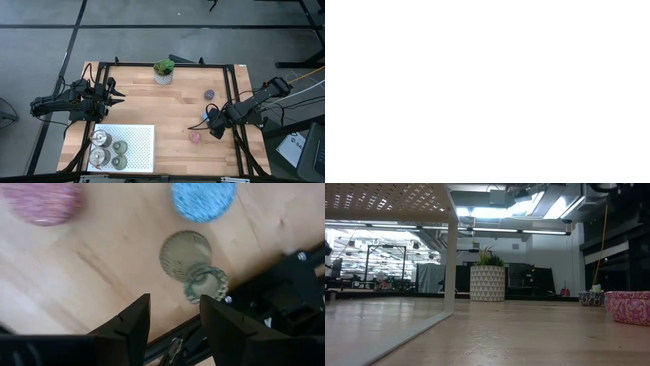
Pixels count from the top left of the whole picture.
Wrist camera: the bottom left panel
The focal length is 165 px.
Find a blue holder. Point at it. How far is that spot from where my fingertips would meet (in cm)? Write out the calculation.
Where the fingertips would meet: pixel (178, 302), depth ≈ 10.9 cm
Blue holder: pixel (203, 200), depth ≈ 15.9 cm
Forward = object depth − fingertip depth = 15.9 − 10.9 = 5.0 cm
Right of the fingertips ≈ 3.0 cm
Down from the fingertips ≈ -8.9 cm
Total distance = √(forward² + right² + down²) = √(5.0² + 3.0² + (-8.9)²) = 10.6 cm
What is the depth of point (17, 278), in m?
0.216
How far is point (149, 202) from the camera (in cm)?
19.2
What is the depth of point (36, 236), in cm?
19.8
